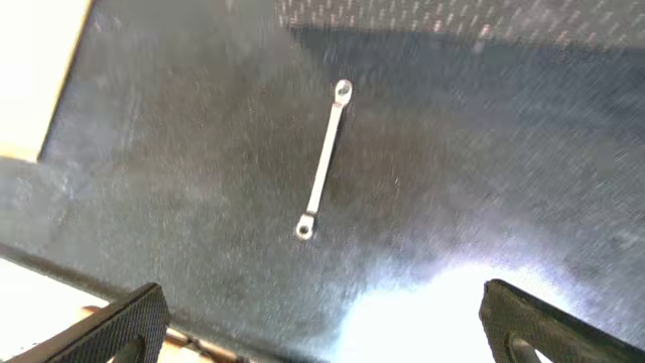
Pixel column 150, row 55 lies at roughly 0.504 metres from the camera.
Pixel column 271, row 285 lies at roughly 0.391 metres from the camera.
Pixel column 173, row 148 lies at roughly 0.461 metres from the camera.
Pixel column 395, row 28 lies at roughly 0.402 metres from the camera.
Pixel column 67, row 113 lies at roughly 0.528 metres from the camera.
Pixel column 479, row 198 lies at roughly 0.351 metres from the camera.
